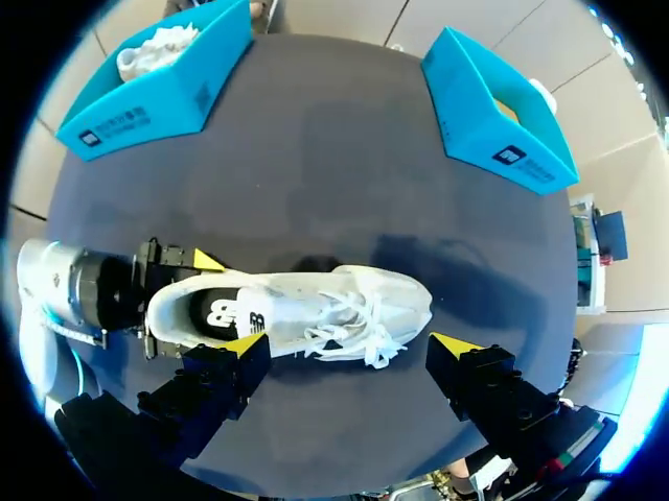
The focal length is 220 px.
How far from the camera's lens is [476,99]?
0.23 meters

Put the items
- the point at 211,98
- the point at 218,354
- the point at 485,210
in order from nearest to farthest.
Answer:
the point at 218,354 → the point at 211,98 → the point at 485,210

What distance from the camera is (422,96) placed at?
0.34m

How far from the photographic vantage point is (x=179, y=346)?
16.6 cm

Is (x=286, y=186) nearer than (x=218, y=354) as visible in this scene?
No

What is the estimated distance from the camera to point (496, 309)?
1.080 ft

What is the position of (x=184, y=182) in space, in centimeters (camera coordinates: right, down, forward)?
(-23.1, -10.5, 23.2)

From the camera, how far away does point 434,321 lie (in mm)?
296

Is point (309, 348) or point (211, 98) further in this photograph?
point (211, 98)

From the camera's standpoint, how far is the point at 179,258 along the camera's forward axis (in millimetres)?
185

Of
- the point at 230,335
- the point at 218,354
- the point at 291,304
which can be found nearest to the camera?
the point at 218,354

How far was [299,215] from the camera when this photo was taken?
0.27 m

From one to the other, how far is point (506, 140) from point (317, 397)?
1.555 ft

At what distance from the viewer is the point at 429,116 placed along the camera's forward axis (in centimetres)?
33.8

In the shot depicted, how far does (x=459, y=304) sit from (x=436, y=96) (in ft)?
1.31

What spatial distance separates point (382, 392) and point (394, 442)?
0.383 feet

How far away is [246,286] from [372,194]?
205mm

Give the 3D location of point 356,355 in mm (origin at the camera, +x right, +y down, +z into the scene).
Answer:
(7, 95, 196)

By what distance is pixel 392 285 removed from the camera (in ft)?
0.72

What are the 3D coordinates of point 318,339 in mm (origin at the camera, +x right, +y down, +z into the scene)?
(-26, 69, 171)

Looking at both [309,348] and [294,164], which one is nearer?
[309,348]

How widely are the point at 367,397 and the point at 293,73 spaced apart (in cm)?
54.3

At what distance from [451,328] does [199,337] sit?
13.10 inches
